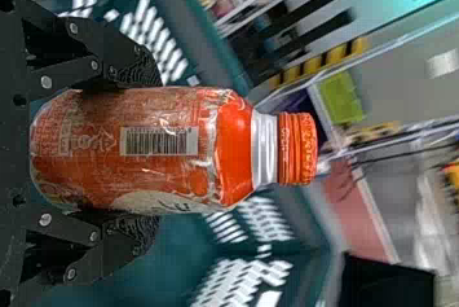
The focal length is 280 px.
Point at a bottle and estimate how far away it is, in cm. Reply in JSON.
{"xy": [154, 150], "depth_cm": 12.9}
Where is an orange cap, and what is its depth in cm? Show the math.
Location: (296, 166)
Edges: (297, 114), (297, 184)
Apparent size = 184 − 114 = 70 px
True size ≈ 3.7 cm
Distance from the camera = focal length × true size ÷ apparent size = 280 × 3.7 ÷ 70 = 14.8 cm
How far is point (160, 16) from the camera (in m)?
0.318
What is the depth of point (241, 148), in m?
0.135
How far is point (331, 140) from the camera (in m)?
1.909
